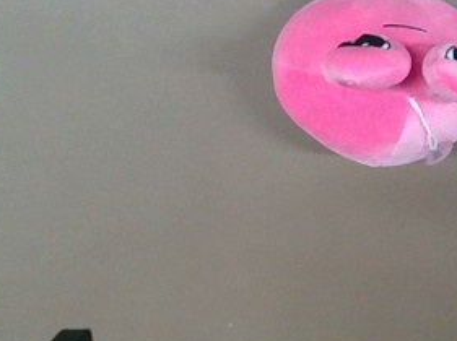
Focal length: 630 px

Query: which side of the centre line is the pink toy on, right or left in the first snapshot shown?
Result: Right.
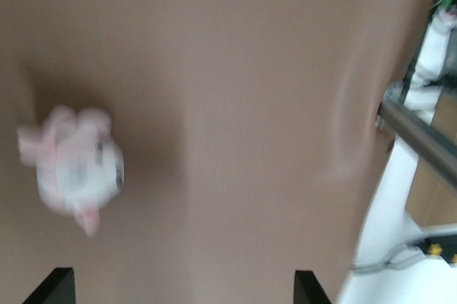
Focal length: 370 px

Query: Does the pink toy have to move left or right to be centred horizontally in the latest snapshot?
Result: Right.
